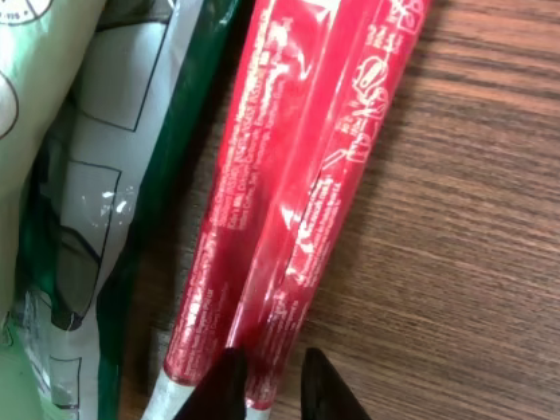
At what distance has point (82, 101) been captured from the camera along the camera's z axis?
0.080 metres

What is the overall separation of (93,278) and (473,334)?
0.272ft

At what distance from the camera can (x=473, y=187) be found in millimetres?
85

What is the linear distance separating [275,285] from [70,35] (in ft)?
0.191

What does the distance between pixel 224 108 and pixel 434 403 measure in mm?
83

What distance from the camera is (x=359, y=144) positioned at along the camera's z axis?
0.078 meters

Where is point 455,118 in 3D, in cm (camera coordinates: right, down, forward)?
(3.3, -1.7, 8.3)

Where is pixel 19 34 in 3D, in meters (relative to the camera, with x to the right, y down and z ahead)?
(-0.039, -0.027, 0.065)

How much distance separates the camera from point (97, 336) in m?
0.102

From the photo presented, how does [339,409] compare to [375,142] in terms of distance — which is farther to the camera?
[375,142]

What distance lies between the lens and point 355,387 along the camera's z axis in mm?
106

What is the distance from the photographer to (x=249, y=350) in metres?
0.096

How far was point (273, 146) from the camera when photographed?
82 mm

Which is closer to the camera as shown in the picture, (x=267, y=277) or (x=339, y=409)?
(x=339, y=409)

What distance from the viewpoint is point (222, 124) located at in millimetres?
95

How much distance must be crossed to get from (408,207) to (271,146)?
0.031m

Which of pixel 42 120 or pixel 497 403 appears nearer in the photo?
pixel 42 120

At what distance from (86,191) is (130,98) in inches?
0.84

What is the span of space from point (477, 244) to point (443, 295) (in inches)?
0.52

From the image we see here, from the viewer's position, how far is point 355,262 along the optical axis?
0.097 meters

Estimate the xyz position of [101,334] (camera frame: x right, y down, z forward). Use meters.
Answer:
(-0.042, 0.030, 0.103)
